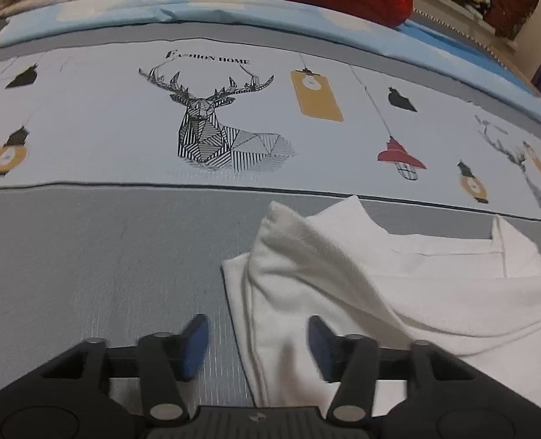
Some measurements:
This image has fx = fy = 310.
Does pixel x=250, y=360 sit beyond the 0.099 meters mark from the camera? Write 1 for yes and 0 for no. 1
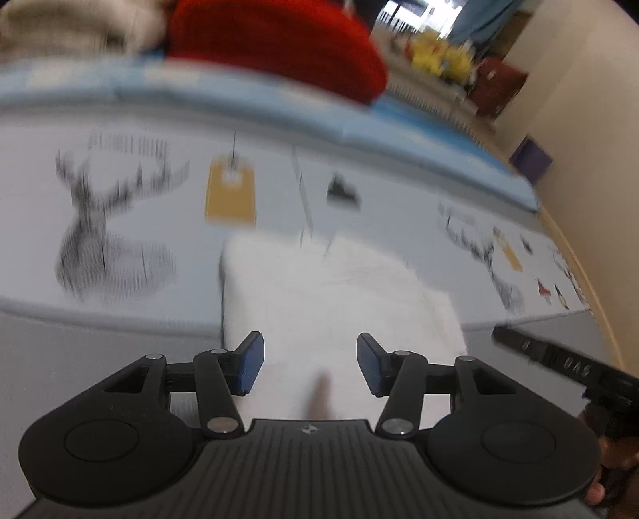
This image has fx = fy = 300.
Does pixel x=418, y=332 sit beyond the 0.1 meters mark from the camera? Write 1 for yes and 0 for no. 1
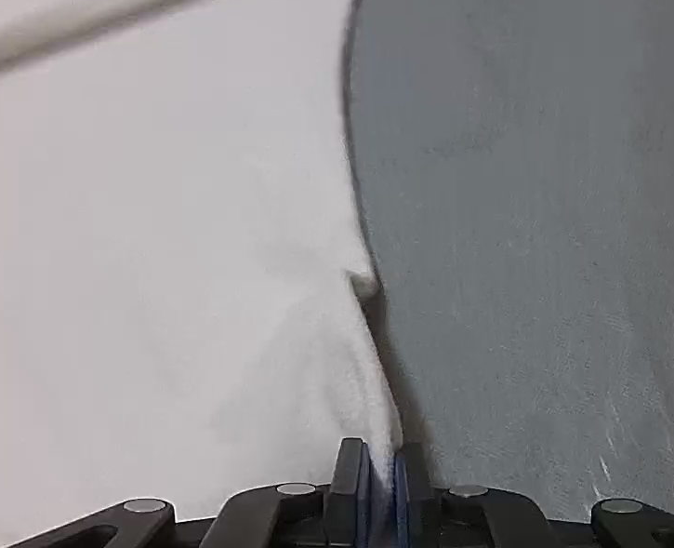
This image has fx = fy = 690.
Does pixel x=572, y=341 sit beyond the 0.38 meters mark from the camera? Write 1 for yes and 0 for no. 0
